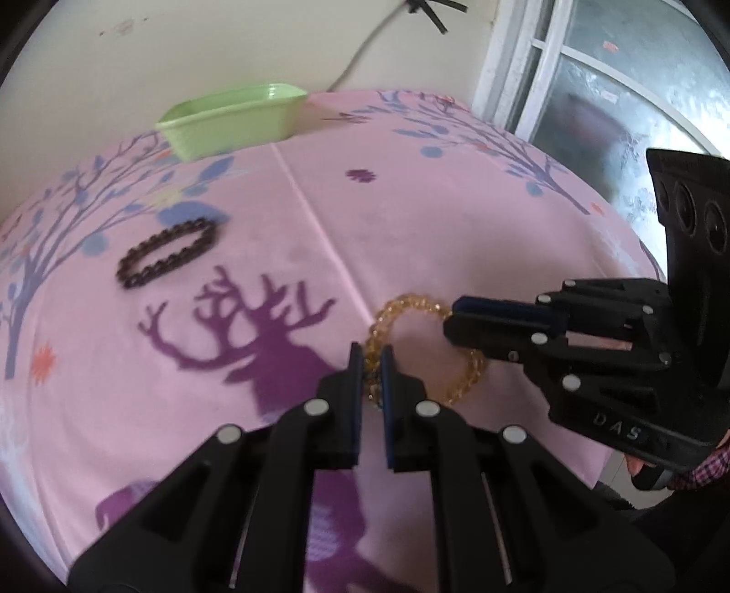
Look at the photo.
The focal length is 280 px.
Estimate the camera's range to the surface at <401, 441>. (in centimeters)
7.0
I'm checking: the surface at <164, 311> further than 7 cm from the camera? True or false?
True
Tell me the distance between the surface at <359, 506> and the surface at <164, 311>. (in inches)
5.3
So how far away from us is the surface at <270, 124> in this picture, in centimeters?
24.7
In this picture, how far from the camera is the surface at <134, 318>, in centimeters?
11.7
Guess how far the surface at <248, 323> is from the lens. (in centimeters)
12.9
